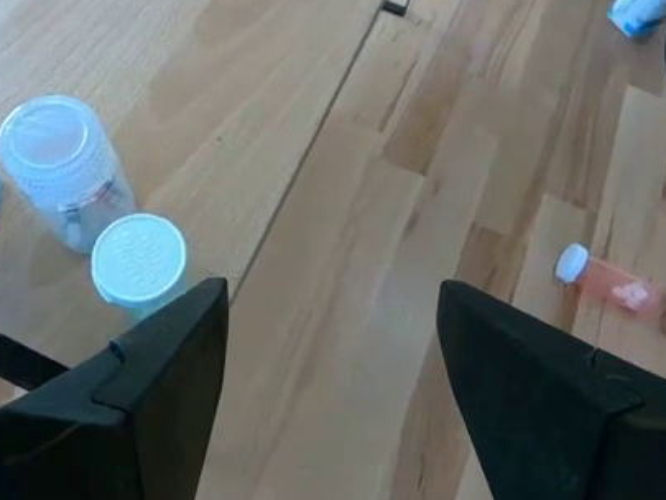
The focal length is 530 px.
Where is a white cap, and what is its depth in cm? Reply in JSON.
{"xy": [138, 259], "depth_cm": 14.7}
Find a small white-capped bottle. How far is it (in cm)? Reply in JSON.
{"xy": [643, 5], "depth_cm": 46.5}
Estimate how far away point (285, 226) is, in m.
0.381
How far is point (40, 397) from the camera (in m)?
0.061
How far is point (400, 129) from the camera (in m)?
0.426
